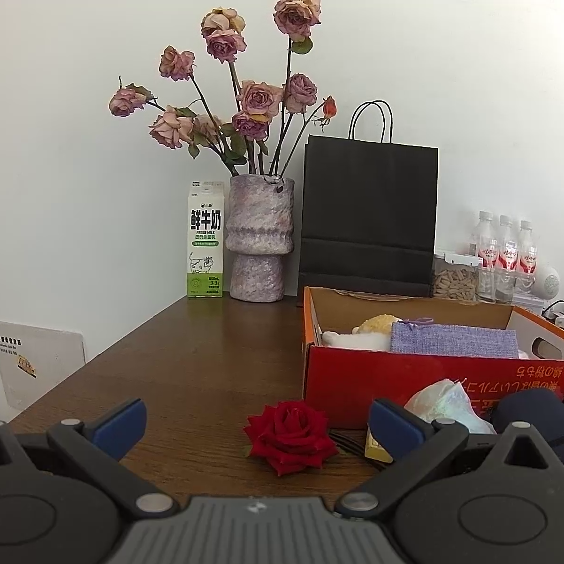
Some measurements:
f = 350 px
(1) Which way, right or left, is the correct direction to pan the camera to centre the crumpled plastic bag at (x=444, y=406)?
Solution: right
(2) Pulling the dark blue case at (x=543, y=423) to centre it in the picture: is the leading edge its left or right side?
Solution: left
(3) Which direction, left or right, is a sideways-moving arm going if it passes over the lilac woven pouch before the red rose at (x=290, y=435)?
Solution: left
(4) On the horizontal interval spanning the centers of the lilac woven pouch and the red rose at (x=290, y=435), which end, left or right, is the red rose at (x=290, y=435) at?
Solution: left
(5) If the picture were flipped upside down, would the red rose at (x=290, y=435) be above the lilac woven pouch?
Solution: yes
